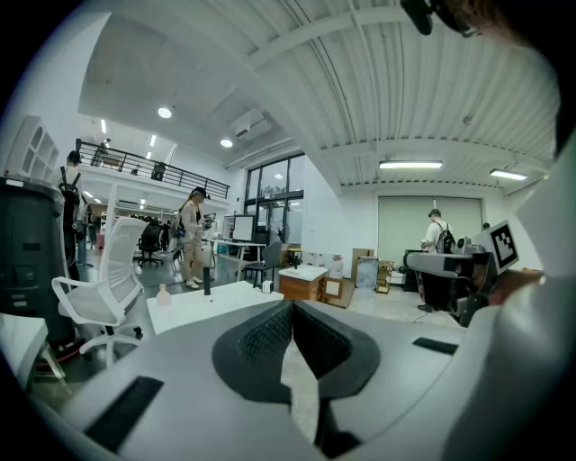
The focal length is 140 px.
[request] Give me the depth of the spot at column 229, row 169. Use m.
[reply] About 7.11 metres
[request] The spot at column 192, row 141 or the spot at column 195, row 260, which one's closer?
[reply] The spot at column 195, row 260
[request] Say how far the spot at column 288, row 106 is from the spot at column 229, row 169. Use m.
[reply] About 7.10 metres
